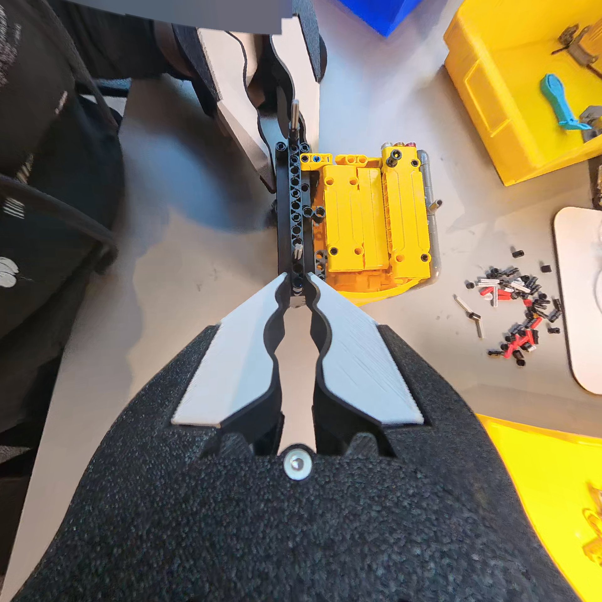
- the black beam at (294, 208) or the point at (376, 356) in front: the point at (376, 356)
- depth reading for the point at (491, 227): 0.305 m
- closer one (the point at (104, 55), the point at (354, 325)): the point at (354, 325)
- distance camera to the point at (81, 294): 0.228 m
